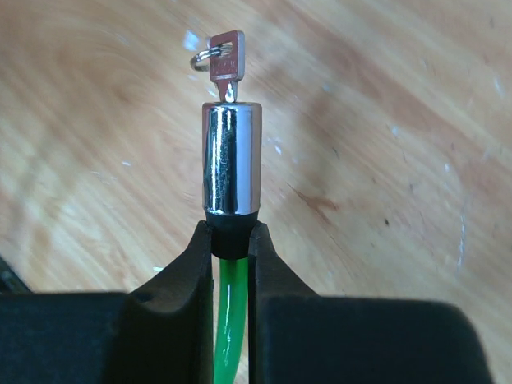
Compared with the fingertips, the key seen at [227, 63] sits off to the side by two millimetres to the left.
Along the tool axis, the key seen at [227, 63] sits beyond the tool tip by twenty-four millimetres.
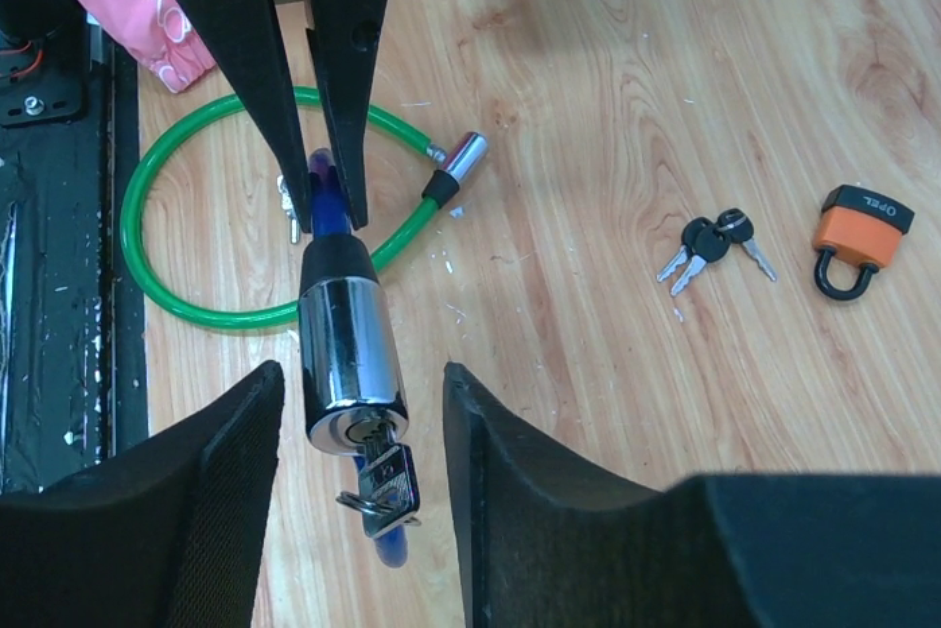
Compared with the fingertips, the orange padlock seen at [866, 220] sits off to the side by three hundred ten millimetres to the right.
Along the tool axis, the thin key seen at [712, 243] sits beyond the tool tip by one hundred ninety-two millimetres.
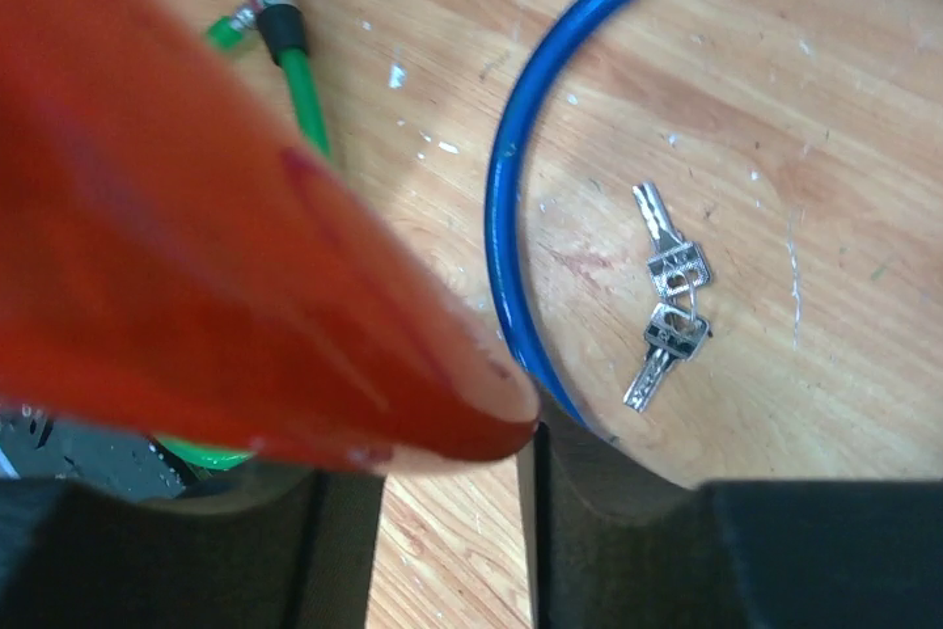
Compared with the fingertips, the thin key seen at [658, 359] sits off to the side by sixty-nine millimetres to the right.
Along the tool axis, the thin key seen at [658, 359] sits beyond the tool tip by thirty-three millimetres.
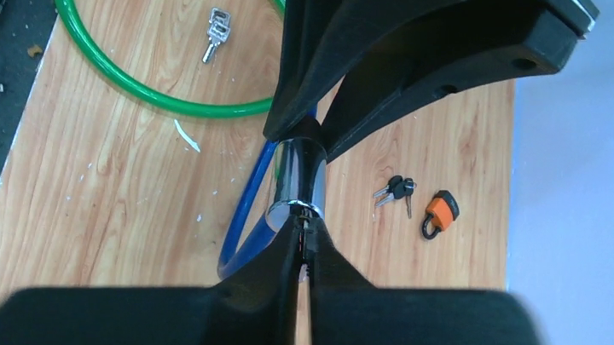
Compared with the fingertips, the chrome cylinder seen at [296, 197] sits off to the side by four millimetres to the left.
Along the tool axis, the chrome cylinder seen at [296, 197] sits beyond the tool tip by seven millimetres.
